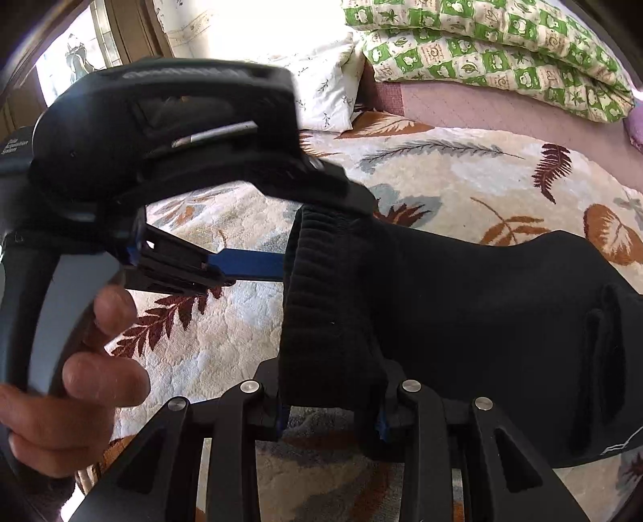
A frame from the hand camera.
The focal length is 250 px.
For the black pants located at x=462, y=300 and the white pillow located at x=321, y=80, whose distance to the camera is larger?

white pillow

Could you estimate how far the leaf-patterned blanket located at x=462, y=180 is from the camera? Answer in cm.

23.3

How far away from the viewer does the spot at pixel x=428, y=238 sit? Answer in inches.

5.9

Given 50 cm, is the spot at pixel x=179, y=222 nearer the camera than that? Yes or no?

Yes.

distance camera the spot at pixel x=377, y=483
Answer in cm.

9.2

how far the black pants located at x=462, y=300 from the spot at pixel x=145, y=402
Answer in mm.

229

